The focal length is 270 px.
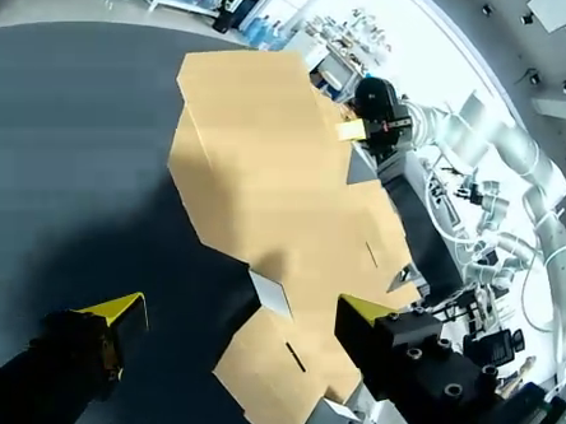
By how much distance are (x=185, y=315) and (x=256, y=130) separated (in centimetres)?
17.4

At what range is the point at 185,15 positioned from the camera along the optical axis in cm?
244.2

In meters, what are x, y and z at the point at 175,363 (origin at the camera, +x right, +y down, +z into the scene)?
(-0.076, 0.116, 0.167)

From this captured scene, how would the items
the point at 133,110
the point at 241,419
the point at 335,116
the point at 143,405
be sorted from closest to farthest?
the point at 143,405 < the point at 241,419 < the point at 133,110 < the point at 335,116

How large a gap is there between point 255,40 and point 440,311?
12.576 feet

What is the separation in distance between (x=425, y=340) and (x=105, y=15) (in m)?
2.674

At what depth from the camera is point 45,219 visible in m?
0.144

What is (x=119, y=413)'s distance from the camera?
0.117 metres

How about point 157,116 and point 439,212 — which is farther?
point 439,212

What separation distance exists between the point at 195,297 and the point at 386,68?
5011mm

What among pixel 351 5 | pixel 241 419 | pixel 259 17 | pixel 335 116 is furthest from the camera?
pixel 351 5

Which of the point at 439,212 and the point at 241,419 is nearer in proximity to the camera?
the point at 241,419

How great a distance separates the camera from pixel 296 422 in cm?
20.4

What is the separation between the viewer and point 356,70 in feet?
12.520

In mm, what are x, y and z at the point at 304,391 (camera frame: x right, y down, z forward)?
(28, 178, 225)

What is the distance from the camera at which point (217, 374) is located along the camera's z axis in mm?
183

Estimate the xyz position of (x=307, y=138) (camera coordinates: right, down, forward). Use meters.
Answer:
(0.027, -0.077, 0.276)

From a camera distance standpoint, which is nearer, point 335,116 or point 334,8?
point 335,116

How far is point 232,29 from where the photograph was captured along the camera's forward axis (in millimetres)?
3107

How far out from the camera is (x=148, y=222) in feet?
0.694

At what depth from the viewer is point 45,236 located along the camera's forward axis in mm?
139

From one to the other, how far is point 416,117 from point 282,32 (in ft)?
12.906

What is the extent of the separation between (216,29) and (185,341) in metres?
3.555
